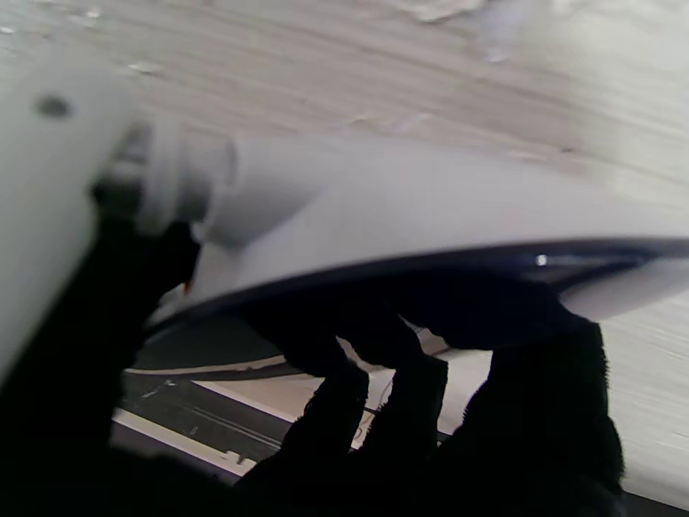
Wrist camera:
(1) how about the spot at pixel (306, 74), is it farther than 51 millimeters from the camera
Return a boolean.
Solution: true
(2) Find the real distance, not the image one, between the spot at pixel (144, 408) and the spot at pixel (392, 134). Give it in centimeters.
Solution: 39.6 centimeters
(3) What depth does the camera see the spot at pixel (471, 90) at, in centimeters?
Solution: 9.7 centimeters
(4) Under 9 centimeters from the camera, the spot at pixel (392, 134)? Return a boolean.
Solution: false
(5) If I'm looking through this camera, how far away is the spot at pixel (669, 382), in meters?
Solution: 0.185 meters
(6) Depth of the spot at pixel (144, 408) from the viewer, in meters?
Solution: 0.389 meters
